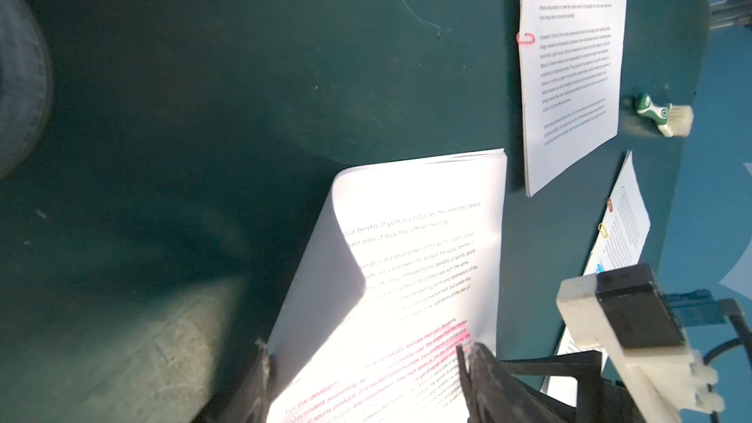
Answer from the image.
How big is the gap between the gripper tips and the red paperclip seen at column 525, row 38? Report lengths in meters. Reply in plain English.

Around 0.215 metres, I'd say.

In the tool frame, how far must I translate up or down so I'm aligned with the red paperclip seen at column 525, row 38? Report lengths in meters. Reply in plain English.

Move 0.083 metres up.

